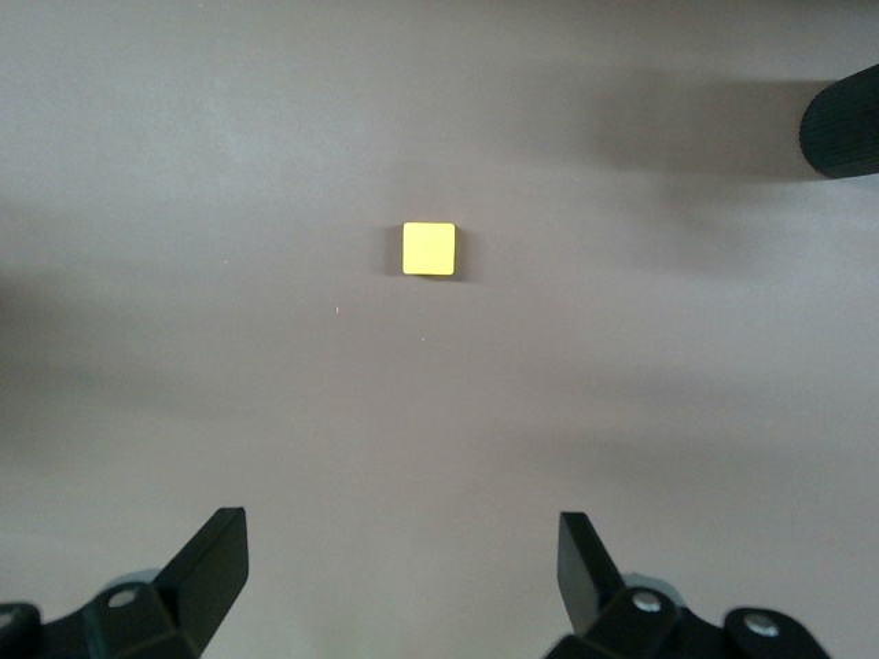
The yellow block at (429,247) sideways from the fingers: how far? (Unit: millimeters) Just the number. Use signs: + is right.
1
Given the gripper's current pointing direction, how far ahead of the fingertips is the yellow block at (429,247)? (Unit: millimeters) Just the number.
363
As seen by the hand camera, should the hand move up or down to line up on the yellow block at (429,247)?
up
